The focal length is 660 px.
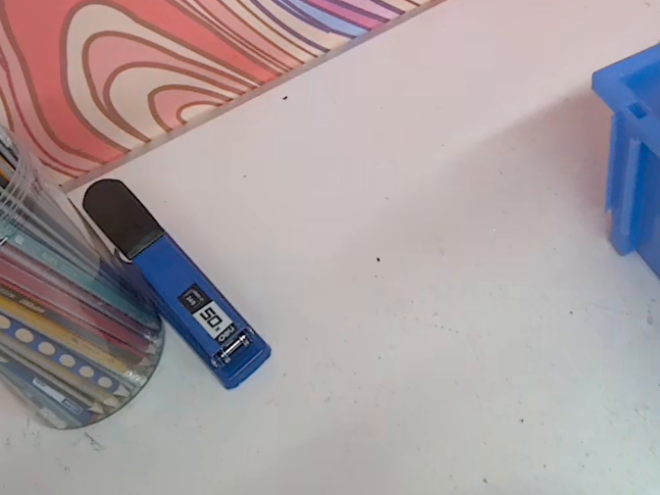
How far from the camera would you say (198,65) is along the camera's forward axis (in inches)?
23.20

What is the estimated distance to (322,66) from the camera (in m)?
0.592

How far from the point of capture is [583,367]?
1.186ft

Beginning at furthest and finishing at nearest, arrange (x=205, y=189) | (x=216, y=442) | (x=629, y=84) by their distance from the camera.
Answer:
(x=205, y=189)
(x=216, y=442)
(x=629, y=84)

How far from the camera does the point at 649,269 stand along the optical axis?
38.3cm

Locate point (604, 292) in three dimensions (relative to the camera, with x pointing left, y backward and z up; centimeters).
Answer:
(-17.0, -38.4, -2.6)

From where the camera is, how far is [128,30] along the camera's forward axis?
55.1 centimetres

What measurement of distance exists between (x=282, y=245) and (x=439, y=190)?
0.381 ft

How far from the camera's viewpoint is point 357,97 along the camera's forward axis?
0.555 metres

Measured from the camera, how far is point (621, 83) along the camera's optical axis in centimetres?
32.5

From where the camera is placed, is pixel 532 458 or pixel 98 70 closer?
pixel 532 458

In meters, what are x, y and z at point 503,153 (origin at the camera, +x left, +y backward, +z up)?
(-0.131, -0.474, 0.066)

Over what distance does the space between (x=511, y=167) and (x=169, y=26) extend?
299 mm

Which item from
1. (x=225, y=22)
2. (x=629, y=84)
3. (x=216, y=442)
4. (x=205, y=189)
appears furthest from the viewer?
(x=225, y=22)

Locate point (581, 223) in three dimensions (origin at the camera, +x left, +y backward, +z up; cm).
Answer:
(-17.0, -41.9, 1.5)

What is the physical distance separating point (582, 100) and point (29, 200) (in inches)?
14.71

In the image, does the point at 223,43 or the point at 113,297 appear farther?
the point at 223,43

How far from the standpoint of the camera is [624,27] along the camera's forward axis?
52.4 centimetres

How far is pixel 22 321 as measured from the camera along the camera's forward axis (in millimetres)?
367

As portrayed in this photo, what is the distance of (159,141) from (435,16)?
267 mm

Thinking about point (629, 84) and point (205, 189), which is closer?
point (629, 84)

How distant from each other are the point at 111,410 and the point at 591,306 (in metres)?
0.291

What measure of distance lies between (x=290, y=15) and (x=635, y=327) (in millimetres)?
396
